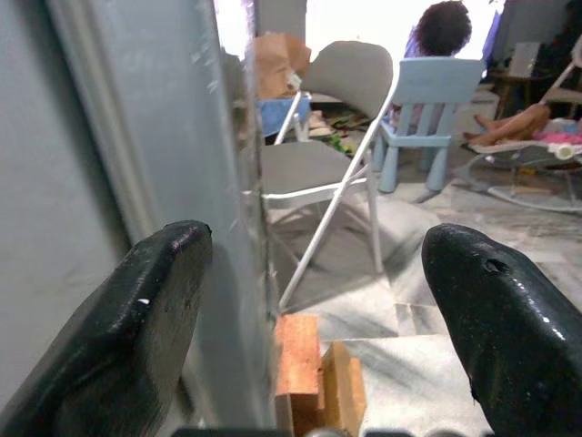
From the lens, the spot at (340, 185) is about 993 mm away.
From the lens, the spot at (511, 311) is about 65 mm away.
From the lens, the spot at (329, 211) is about 1022 mm away.
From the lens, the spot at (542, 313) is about 62 mm away.
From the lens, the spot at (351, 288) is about 1208 mm away.
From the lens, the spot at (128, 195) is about 107 mm away.
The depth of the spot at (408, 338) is 1046 mm.
